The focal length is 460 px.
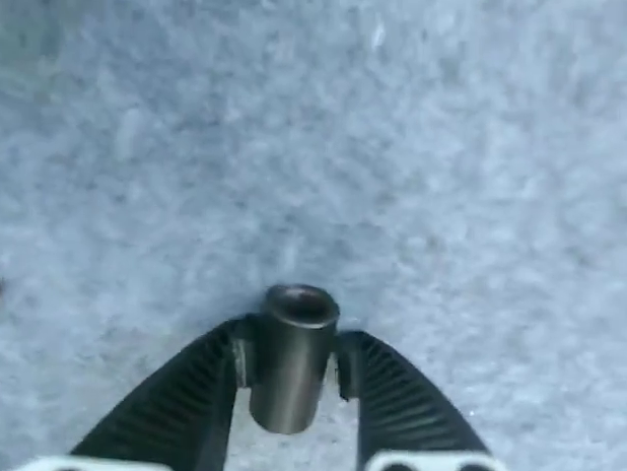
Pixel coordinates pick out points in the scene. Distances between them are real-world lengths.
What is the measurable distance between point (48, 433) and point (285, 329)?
0.10 metres

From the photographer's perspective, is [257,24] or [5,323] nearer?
[257,24]

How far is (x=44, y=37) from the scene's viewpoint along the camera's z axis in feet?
0.32

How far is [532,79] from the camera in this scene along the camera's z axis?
0.10 metres

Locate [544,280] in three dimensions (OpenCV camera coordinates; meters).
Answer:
(0.058, 0.011, 0.114)

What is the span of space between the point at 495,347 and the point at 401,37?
8.3 centimetres

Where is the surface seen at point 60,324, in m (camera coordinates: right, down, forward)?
(-0.071, 0.025, 0.130)

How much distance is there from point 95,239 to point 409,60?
0.09m

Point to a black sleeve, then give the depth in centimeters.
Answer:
[288,376], 10.9 centimeters

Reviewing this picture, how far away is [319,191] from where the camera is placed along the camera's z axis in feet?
0.35

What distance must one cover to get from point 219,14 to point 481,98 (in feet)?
0.19

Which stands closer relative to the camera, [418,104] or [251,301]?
[418,104]

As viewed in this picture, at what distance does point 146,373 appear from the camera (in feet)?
0.44

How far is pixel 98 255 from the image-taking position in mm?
119

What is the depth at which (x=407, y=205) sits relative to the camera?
10.8cm

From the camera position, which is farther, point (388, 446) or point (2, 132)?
point (2, 132)

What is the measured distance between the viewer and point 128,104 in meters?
0.10

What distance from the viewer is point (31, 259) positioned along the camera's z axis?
121 mm
